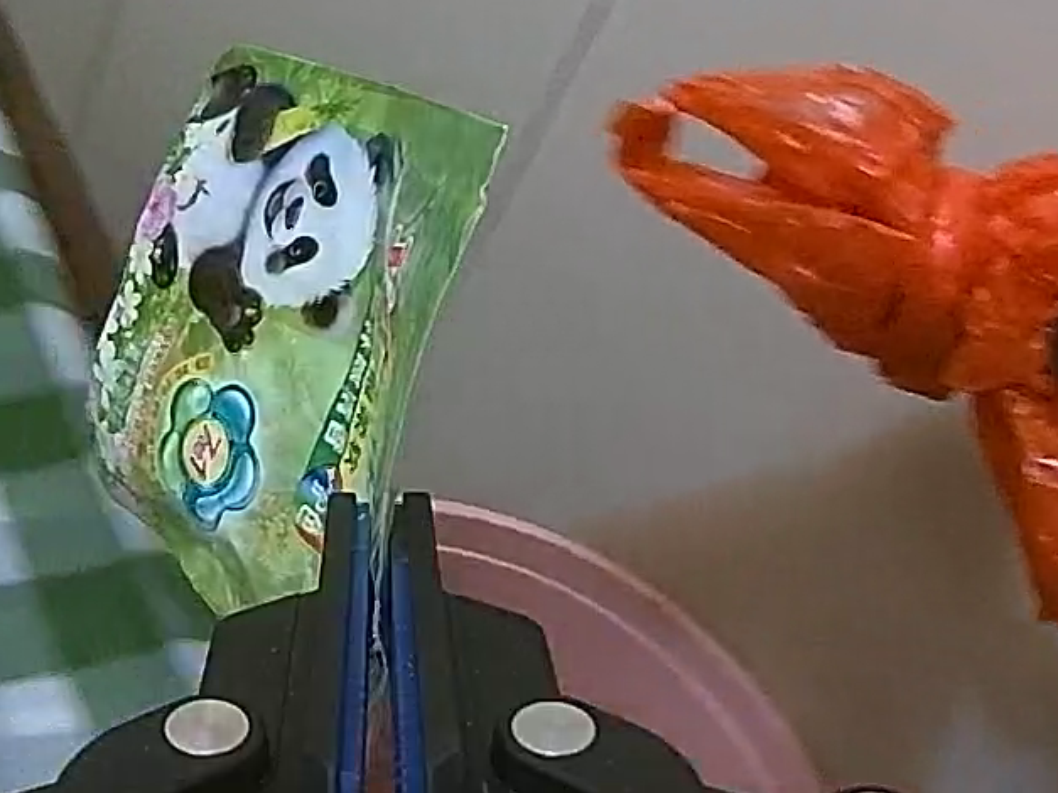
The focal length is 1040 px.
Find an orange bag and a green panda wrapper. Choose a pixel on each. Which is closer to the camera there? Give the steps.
Orange bag: at (939, 270), depth ≈ 17.6 cm
Green panda wrapper: at (311, 210), depth ≈ 14.7 cm
Depths: 14.7 < 17.6
Closer: green panda wrapper
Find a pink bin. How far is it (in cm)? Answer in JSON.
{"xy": [630, 652], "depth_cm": 34.4}
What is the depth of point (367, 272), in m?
0.137
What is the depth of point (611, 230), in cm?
39.0
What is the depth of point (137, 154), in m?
0.739
